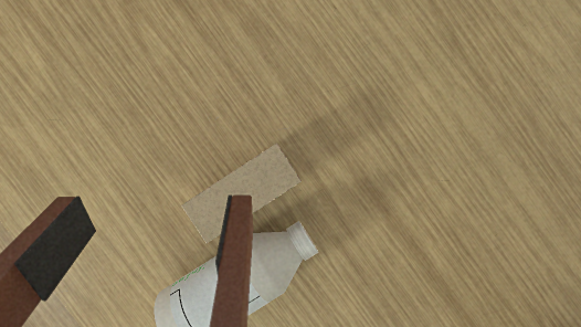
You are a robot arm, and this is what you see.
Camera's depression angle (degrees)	84
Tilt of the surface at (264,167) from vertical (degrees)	90
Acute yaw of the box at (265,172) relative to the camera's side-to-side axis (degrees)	33
